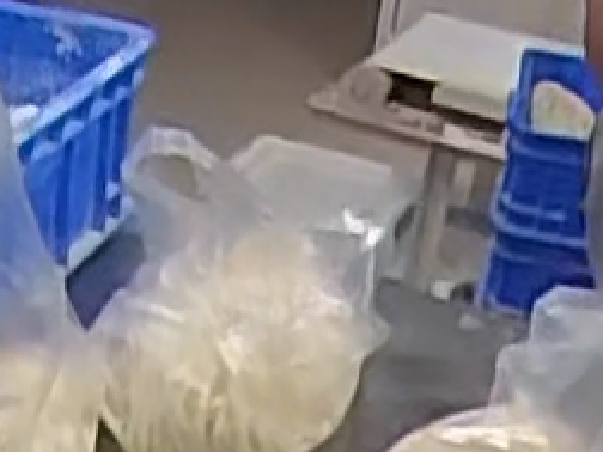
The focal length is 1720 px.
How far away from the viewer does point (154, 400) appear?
0.928 m

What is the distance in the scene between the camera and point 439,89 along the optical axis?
2.699m

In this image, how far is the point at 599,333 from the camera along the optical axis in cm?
84.6

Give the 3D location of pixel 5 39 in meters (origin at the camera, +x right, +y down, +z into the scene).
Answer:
(-0.218, -0.139, 1.265)

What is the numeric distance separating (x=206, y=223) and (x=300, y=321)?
106 mm

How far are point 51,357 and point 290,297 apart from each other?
0.435 feet

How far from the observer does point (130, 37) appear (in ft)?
4.050

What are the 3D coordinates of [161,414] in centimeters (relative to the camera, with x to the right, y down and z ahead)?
(-7.5, 10.2, 92.5)

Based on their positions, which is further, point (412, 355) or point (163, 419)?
point (412, 355)

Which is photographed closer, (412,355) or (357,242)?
(357,242)

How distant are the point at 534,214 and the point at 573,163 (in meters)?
0.083

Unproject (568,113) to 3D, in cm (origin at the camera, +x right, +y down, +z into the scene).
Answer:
(31.4, -13.4, 211.3)

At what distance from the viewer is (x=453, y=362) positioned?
3.570 ft

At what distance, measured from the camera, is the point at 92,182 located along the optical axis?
1174 millimetres

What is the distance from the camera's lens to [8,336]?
36.44 inches

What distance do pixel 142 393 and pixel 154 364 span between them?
1.8cm

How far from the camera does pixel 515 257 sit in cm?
207.3

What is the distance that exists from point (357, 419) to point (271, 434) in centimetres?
8.7

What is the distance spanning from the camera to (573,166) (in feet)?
6.554

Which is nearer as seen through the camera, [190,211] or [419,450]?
[419,450]

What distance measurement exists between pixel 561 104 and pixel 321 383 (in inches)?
47.97
